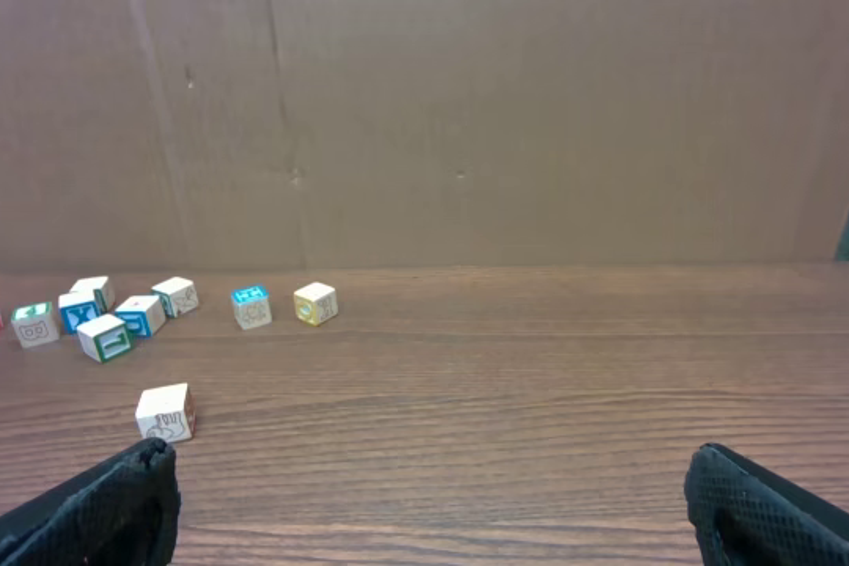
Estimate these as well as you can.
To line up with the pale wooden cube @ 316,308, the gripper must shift left.
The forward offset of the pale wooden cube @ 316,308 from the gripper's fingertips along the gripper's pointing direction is 38 cm.
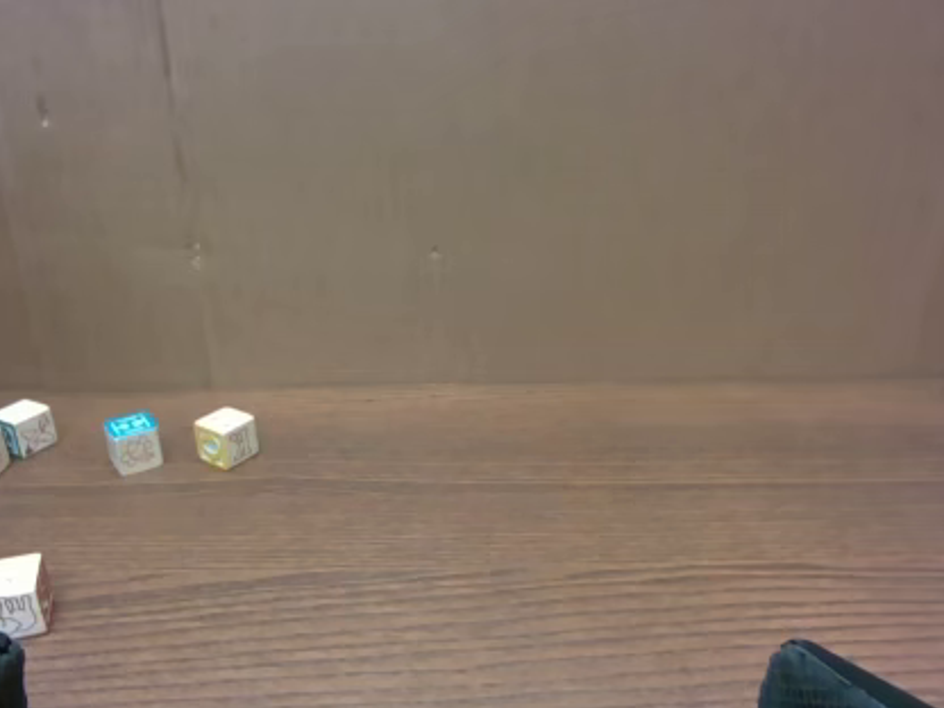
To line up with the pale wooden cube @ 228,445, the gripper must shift left.
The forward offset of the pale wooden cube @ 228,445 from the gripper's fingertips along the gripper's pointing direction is 38 cm.
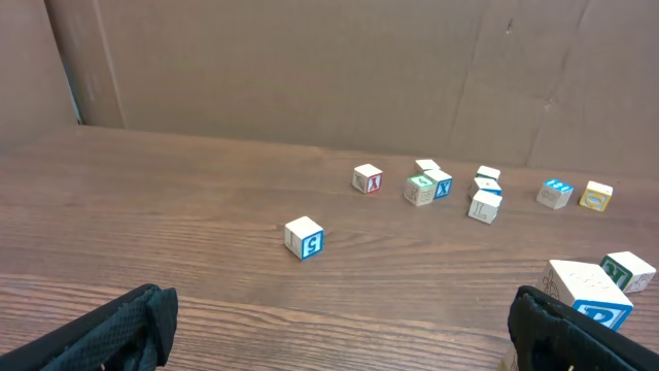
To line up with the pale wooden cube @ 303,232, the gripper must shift left.
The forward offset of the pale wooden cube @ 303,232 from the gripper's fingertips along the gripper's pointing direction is 22 cm.
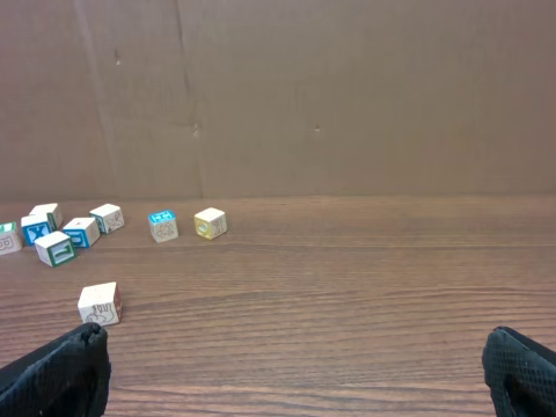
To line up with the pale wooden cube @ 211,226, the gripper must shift left.
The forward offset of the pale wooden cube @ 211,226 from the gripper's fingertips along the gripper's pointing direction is 38 cm.
